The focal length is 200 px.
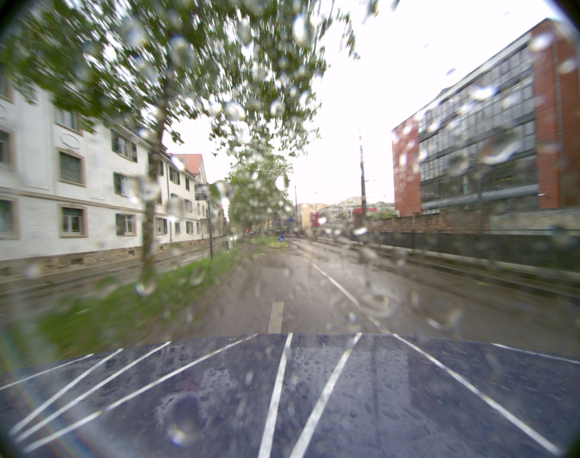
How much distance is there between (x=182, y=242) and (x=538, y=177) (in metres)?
35.8

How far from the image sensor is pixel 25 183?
924 centimetres

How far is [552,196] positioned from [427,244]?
18823 mm

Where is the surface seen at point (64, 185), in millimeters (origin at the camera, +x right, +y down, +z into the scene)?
(-12087, -2414, 10867)

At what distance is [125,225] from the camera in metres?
15.5

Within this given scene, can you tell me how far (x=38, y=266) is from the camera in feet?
31.3

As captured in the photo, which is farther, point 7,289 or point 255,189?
point 255,189

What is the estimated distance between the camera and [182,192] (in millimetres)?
25816

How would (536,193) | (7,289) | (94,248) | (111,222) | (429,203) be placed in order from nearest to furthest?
1. (7,289)
2. (94,248)
3. (111,222)
4. (536,193)
5. (429,203)

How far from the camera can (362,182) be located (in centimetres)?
1357

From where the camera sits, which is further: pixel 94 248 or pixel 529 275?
pixel 94 248

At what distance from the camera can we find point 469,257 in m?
6.22

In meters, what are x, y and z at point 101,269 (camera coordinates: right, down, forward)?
(-10.89, 2.19, 11.66)

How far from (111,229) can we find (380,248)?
17.6 metres

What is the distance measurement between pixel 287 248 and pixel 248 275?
1092 cm

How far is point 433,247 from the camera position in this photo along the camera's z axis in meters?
7.72

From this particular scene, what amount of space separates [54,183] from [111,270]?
5.15 meters

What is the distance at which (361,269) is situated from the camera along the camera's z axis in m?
8.24

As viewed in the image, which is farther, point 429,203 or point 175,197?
point 429,203

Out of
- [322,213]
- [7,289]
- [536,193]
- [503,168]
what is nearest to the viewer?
[7,289]

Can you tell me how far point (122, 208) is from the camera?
1491cm

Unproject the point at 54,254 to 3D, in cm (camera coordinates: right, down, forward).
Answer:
(-1194, 116, 1029)

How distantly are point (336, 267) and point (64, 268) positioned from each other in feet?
45.8
